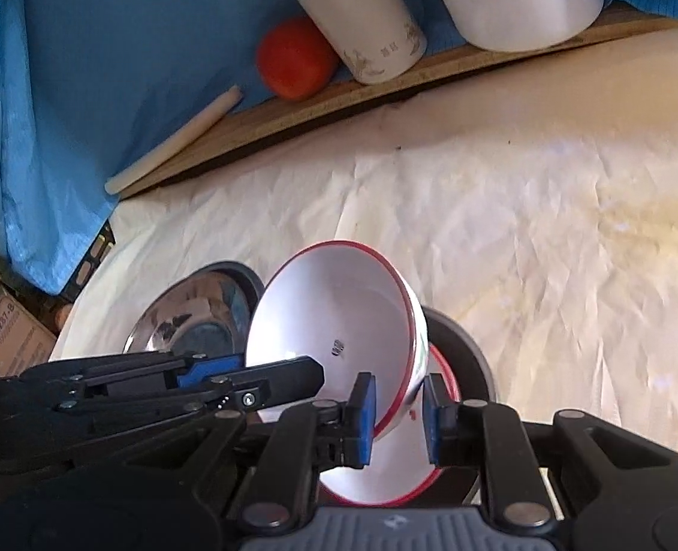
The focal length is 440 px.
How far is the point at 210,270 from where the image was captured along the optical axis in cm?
37.1

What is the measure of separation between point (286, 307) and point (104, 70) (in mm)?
426

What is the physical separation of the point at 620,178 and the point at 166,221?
506 millimetres

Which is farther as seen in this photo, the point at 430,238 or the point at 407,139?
the point at 407,139

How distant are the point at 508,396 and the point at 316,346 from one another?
0.335 feet

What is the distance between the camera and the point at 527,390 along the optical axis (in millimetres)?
203

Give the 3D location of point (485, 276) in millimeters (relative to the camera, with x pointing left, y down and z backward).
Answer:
(-86, 0, -253)

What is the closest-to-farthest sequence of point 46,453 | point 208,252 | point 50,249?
point 46,453 < point 208,252 < point 50,249

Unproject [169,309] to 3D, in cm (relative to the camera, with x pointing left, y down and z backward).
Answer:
(15.5, 3.0, -38.4)

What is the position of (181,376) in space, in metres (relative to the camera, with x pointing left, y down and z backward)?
(0.074, 0.046, -0.194)

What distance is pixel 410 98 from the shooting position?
35.9cm

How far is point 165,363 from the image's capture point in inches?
7.70

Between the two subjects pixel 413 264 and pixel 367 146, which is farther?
pixel 367 146

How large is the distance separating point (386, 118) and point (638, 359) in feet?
0.940

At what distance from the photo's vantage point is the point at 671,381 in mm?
160

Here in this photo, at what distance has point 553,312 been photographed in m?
0.216

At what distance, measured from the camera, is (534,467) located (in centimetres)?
6.4

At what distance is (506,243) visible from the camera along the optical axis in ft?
0.843

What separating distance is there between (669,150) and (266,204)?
13.86 inches

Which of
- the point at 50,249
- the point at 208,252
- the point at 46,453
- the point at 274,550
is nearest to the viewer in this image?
the point at 274,550

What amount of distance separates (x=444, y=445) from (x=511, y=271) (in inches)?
6.74

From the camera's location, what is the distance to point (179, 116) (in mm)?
481

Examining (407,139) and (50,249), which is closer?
(407,139)
